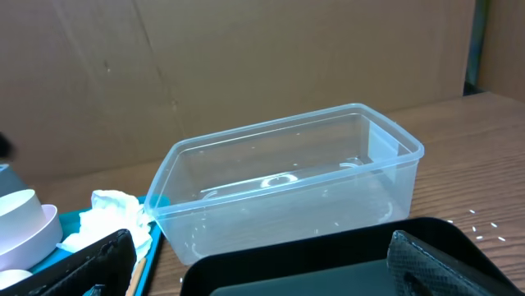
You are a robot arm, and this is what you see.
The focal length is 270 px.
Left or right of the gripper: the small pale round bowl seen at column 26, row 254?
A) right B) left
B
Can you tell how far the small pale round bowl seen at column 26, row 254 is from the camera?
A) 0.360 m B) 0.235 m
A
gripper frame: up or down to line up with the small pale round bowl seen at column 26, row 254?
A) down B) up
A
